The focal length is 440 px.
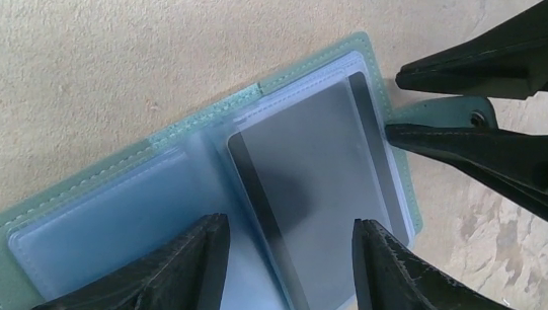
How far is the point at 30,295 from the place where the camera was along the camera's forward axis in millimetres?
126

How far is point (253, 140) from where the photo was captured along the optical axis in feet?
0.51

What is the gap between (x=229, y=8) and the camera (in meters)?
0.15

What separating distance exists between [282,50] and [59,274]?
105mm

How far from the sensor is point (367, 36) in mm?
185

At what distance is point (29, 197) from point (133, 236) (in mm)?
30

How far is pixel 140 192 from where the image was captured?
138 millimetres

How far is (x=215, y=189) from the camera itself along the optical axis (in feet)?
0.50

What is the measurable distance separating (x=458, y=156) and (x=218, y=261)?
9.0 centimetres

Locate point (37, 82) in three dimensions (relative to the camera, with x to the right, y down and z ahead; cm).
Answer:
(-6.6, -2.0, 12.8)

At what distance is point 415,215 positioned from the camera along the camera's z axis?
0.21 m

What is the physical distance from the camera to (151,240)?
0.14 m

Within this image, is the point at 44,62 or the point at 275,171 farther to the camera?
the point at 275,171

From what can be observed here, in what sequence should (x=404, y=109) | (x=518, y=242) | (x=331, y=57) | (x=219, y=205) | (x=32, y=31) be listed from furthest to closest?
(x=518, y=242)
(x=404, y=109)
(x=331, y=57)
(x=219, y=205)
(x=32, y=31)

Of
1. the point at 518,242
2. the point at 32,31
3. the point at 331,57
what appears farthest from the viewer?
the point at 518,242

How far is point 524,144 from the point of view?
12.3 centimetres

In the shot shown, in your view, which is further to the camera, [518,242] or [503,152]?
[518,242]

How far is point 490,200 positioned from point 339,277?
0.13 meters

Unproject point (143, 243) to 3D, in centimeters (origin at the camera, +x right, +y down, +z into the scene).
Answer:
(-4.0, 2.7, 13.9)

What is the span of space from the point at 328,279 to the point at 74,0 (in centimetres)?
13.2

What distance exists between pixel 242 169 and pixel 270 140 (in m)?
0.01

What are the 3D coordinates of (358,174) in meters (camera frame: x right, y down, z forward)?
(0.035, 0.008, 0.179)

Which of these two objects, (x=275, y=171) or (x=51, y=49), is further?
(x=275, y=171)
